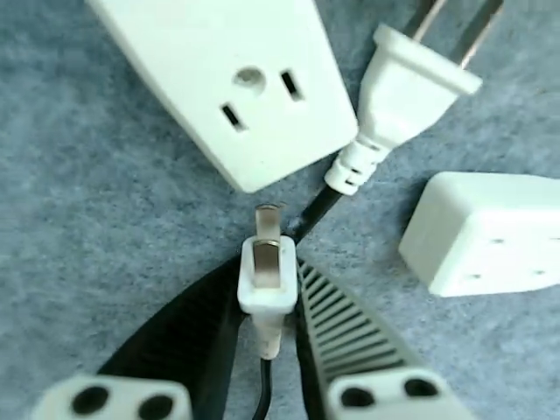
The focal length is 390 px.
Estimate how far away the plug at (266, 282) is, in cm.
10.8
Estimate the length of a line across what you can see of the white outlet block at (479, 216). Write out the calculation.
Real size ~ 3.6 cm
Edges: (479, 173), (479, 293)
Size in the image = 293 - 173 = 120 px
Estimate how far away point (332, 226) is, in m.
0.13
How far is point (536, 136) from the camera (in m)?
0.12
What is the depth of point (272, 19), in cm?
6.8
